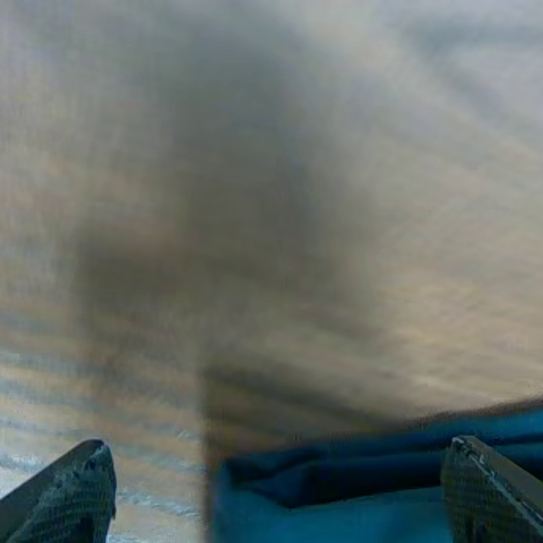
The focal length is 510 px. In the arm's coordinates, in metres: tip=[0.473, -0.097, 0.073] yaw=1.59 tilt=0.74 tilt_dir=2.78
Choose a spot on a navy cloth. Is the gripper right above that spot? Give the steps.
Navy cloth: at (330, 504)
Where the gripper would land: (197, 437)
Gap right in the picture ~ 0.049 m
Gap up in the picture ~ -0.024 m
Picture right, in the arm's axes = (cos(yaw), sin(yaw)) = (cos(1.59), sin(1.59)) = (-0.019, 1.000)
Picture up, in the arm's axes = (-sin(yaw), cos(yaw)) = (-1.000, -0.019)
Move = gap right * picture right + gap up * picture up = 0.049 * (-0.019, 1.000) + (-0.024) * (-1.000, -0.019) = (0.023, 0.049) m
Target = tip + move = (0.473, -0.097) + (0.023, 0.049) = (0.496, -0.048) m
Distance to move = sqrt(0.023**2 + 0.049**2) = 0.054 m
Lined up (within 0.02 m)? 0.054 >= 0.02, so no
